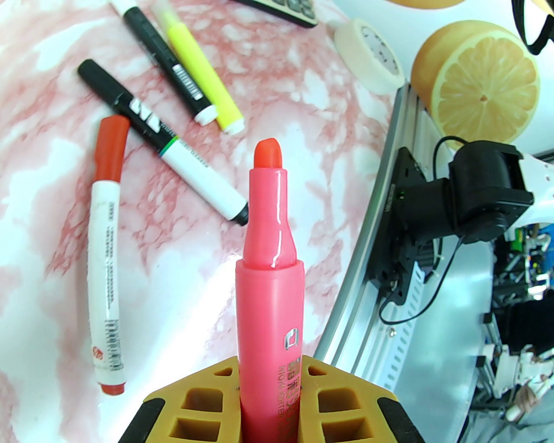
How far does the surface at (177, 59) sit from the pink pen located at (267, 277), in inches? -> 7
From this vantage point, how far off is the surface at (446, 277), in inches? -> 15
What's the as-the-crow-flies distance from the surface at (446, 277) to the surface at (465, 217), in inches? -> 8
Give me the range from the camera to the pink pen located at (267, 277). (Unit: inches) -> 2
How far into the scene is the surface at (58, 182), counting from the camera, in inches? -> 5
Not the pixel distance, the real one: how far is the surface at (194, 259) from the surface at (380, 371), in inches? -> 8
